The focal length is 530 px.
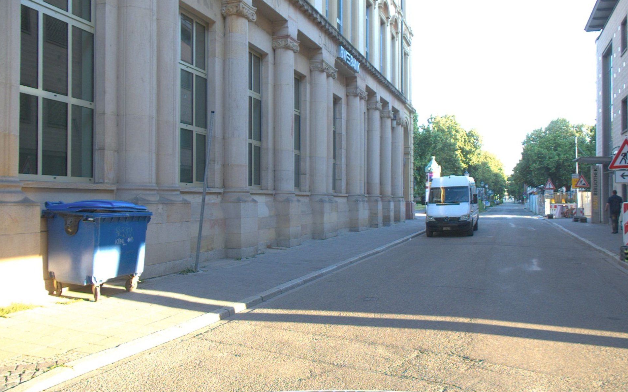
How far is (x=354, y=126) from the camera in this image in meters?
22.7

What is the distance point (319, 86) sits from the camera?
18512 mm

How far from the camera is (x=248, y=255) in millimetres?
12847

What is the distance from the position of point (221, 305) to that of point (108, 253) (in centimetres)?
177

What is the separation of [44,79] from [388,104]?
2217 cm

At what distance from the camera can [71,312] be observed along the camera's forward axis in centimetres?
694

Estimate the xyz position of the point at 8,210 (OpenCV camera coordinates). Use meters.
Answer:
(-3.84, 0.18, 6.73)

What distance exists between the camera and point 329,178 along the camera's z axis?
19.2 metres

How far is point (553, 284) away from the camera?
9.65m

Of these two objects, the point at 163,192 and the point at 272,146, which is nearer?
the point at 163,192

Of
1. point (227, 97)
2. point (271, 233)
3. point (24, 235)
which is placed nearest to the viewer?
point (24, 235)

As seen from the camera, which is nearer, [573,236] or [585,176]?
[573,236]

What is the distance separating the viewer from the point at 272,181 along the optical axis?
1575cm

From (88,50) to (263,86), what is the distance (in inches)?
267

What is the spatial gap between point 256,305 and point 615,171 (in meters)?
12.1

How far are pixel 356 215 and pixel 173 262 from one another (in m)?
13.3

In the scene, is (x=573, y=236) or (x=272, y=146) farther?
(x=573, y=236)

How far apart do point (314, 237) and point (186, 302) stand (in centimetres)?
1061

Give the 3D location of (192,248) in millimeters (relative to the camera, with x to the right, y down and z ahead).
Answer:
(-2544, 1048, 11158)

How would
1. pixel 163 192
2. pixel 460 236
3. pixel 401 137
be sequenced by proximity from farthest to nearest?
1. pixel 401 137
2. pixel 460 236
3. pixel 163 192

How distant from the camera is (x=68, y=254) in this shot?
25.0 feet

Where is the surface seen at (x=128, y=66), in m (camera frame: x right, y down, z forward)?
(-3.27, -2.18, 9.40)

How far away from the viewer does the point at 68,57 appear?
8.73 m
